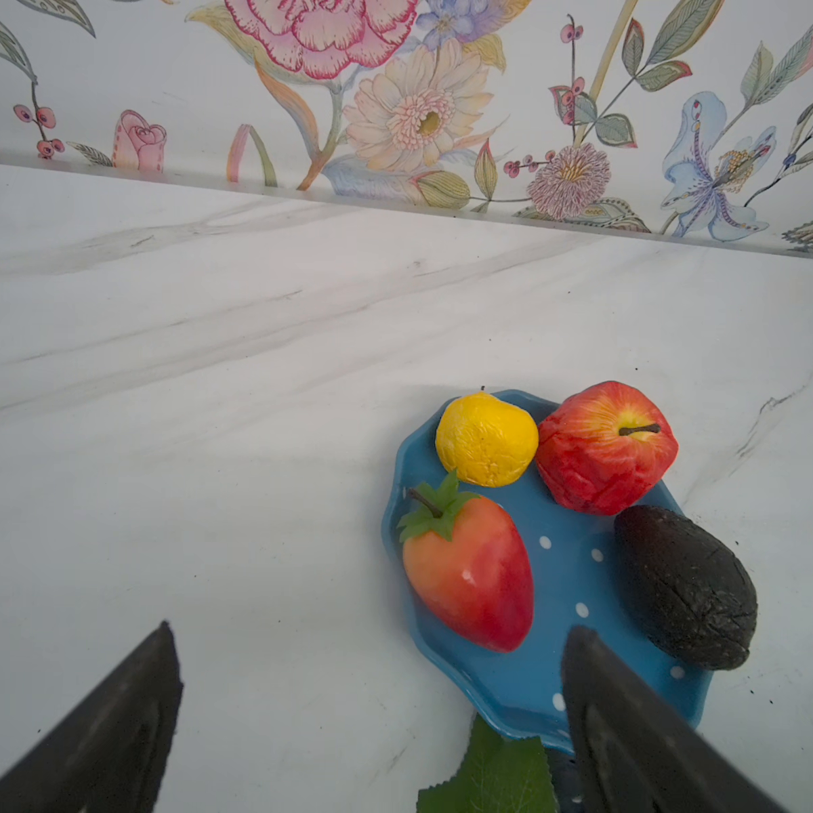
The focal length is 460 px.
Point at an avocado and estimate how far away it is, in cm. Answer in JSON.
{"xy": [685, 588], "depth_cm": 21.8}
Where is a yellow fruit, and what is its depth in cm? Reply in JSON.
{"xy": [486, 440], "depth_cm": 24.9}
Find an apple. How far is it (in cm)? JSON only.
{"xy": [605, 448], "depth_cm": 24.3}
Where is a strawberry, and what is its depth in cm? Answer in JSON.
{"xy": [470, 576], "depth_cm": 20.5}
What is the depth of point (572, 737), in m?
0.09
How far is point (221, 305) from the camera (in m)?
0.35
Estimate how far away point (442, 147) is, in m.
0.46
